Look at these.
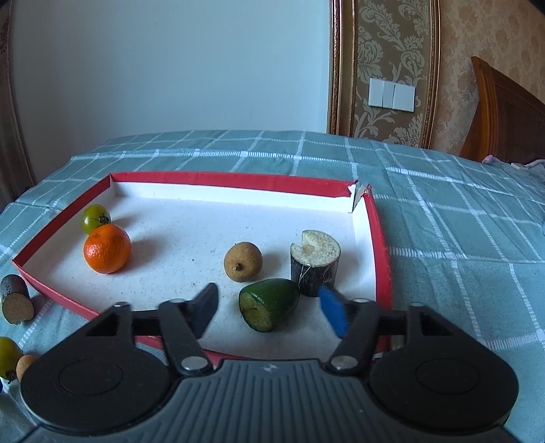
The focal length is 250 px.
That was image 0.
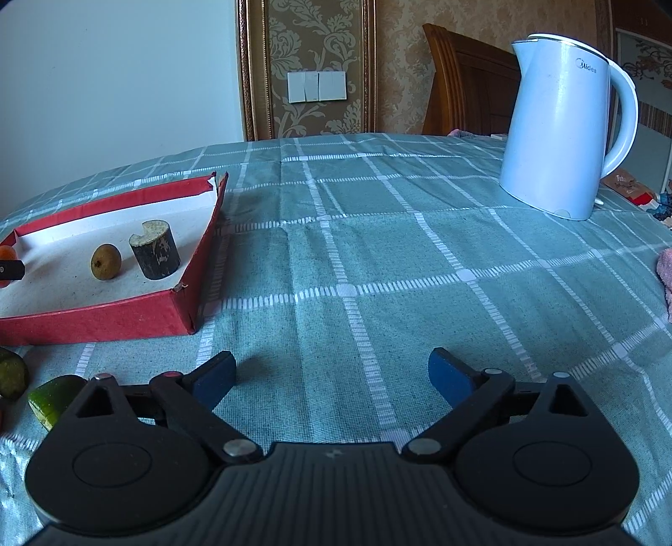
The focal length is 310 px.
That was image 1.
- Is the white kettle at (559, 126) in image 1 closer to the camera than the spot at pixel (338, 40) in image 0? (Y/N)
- Y.
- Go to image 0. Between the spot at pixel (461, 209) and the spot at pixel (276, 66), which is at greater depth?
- The spot at pixel (276, 66).
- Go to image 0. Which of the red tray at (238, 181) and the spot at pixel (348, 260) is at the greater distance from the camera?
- The red tray at (238, 181).
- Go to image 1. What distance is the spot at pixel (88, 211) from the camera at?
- Approximately 27.6 cm.
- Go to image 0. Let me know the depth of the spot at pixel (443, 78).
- Approximately 66.3 cm.
